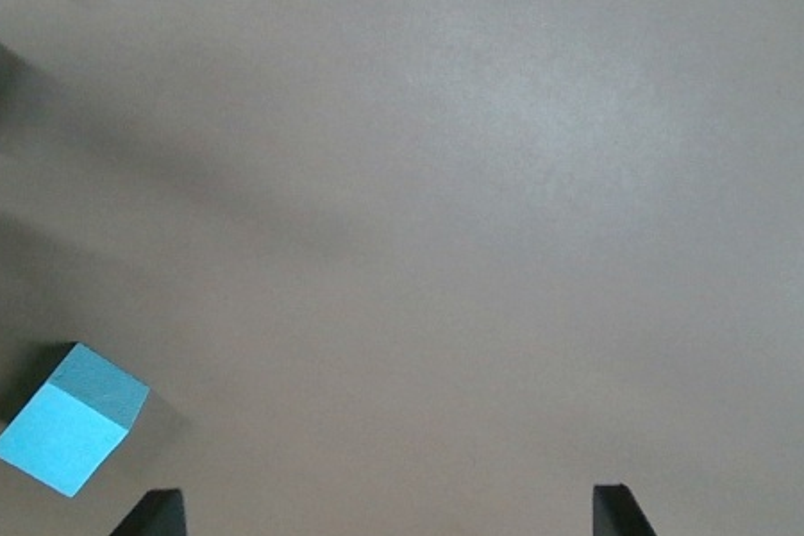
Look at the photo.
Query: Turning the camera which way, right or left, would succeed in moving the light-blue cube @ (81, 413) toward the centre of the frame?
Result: left
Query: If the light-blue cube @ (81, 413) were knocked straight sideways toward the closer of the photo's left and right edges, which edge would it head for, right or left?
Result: left
